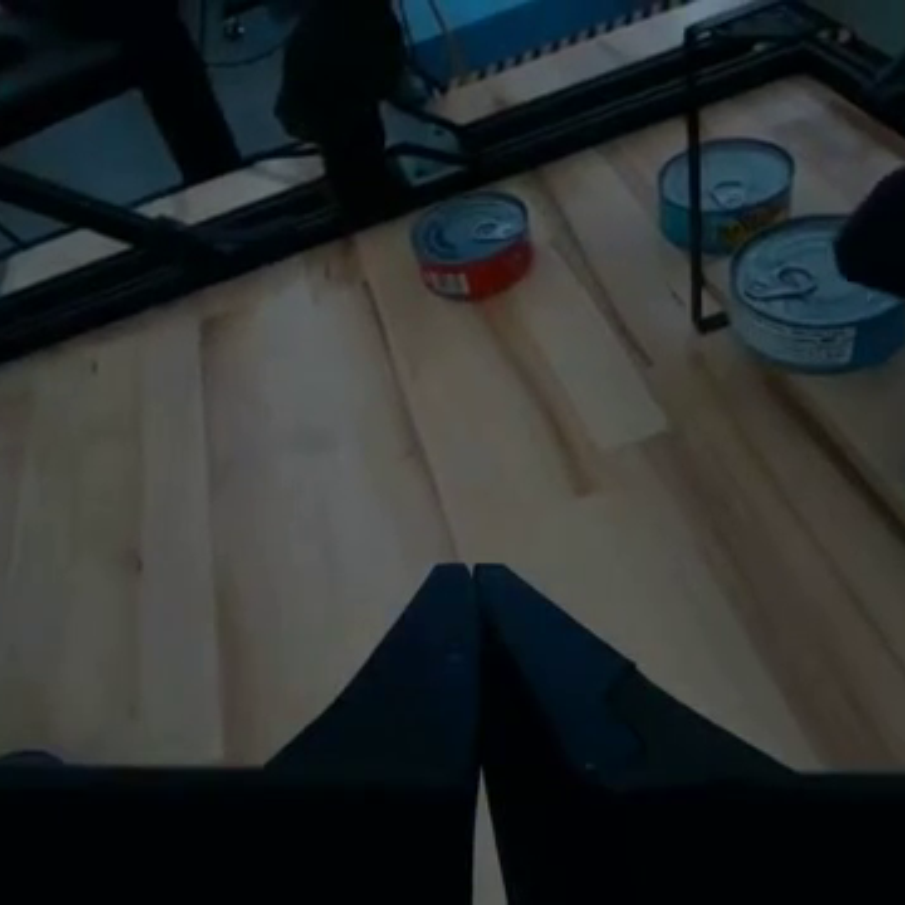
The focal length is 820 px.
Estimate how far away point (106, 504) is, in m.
0.548
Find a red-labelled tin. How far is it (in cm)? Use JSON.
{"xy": [471, 235], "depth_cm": 58.2}
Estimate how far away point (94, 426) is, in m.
0.611
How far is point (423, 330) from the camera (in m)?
0.577
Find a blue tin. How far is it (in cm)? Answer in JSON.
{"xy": [823, 325], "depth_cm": 37.9}
